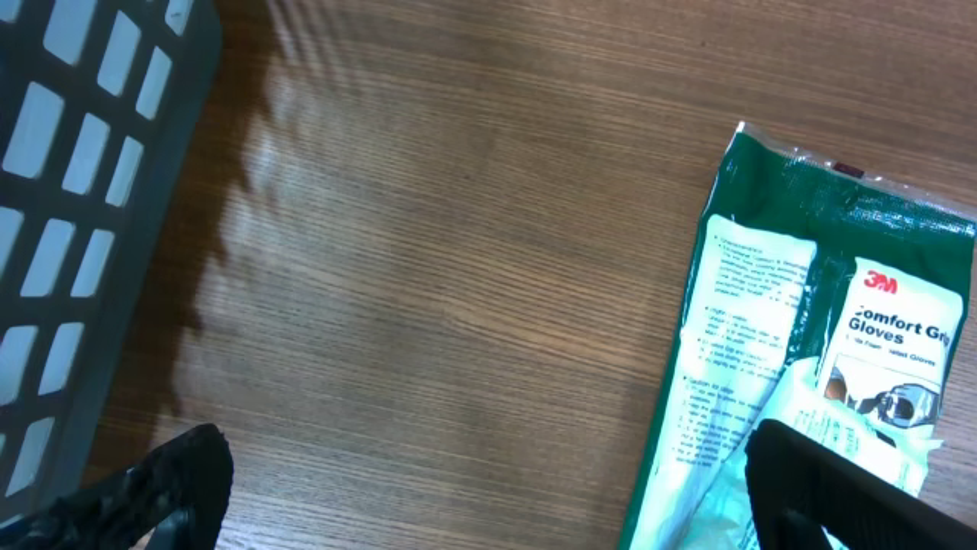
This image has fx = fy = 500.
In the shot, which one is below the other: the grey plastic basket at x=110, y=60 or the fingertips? the fingertips
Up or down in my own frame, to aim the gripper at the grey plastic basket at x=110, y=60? up
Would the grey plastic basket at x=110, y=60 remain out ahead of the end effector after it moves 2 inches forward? yes
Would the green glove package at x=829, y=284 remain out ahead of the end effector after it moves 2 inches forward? yes
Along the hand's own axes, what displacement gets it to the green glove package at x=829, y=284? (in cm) right by 16.2 centimetres / down by 3.4 centimetres / forward by 13.7 centimetres
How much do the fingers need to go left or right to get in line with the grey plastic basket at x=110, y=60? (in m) left by 0.127 metres
